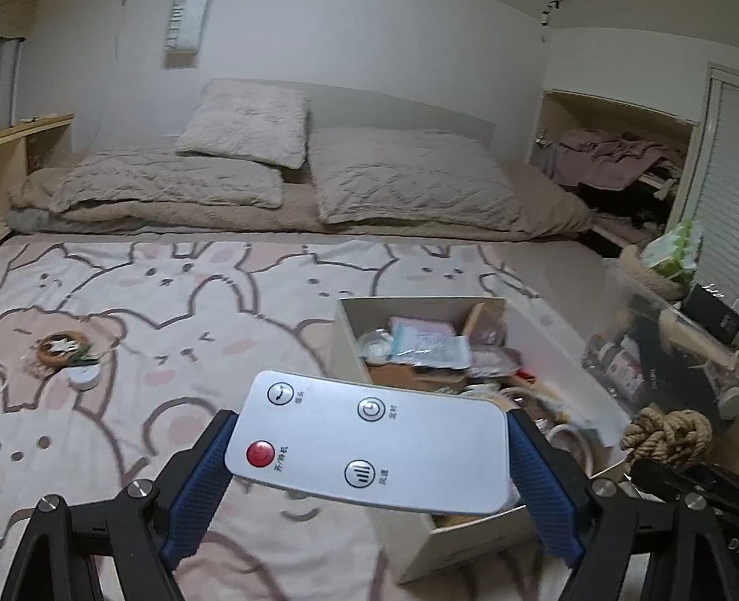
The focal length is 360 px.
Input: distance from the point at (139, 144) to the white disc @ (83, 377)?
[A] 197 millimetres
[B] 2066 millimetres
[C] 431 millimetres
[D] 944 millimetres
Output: D
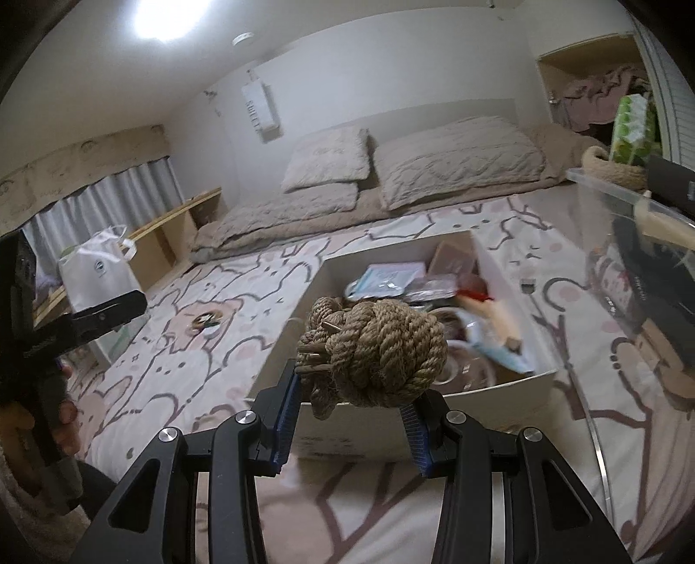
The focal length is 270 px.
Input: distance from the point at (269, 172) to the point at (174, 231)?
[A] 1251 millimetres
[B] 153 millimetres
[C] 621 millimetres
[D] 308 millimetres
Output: C
